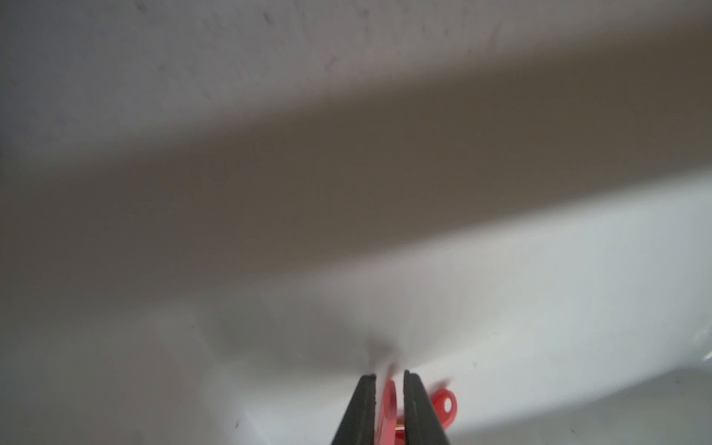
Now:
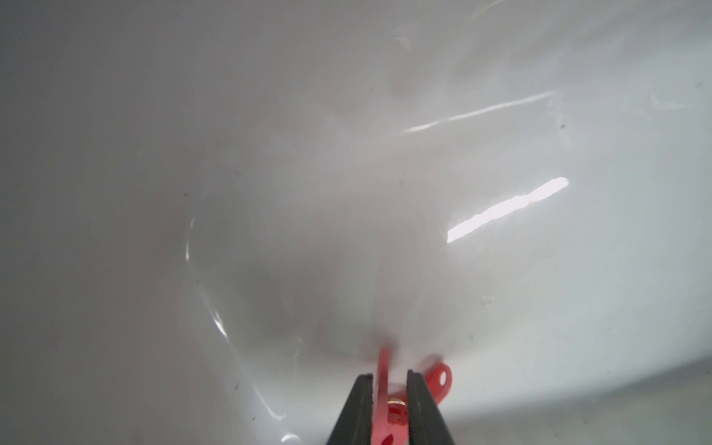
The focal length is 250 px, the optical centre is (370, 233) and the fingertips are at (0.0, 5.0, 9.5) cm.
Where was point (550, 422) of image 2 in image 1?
[542, 432]
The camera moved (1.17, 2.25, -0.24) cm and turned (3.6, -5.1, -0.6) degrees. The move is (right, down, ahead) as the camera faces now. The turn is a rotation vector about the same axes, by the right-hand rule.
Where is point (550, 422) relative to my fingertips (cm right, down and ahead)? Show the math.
In image 1: (542, 432)
Lens distortion: small
Without the rotation = (542, 432) rotated by (-3.6, 5.1, 0.6) degrees = (586, 477)
Disparity in y = 477 - 422 = 55 px
Pixels from centre = 477 - 233 = 244 px
Depth = (focal length × move down - pixels from centre × move ahead) / disparity = (250 × 2.25 - 244 × (-0.24)) / 55 = (562.5 - (-58.56)) / 55 = 621.06 / 55 = 11.3 cm
Right of the camera ≈ 8.1 cm
Down from the camera ≈ 8.0 cm
Offset = (right, down, depth) - fingertips = (8.1, 8.0, 11.3) - (0.0, 5.0, 9.5) = (8.1, 3.0, 1.8) cm
Would closing now pinch that exact spot? no
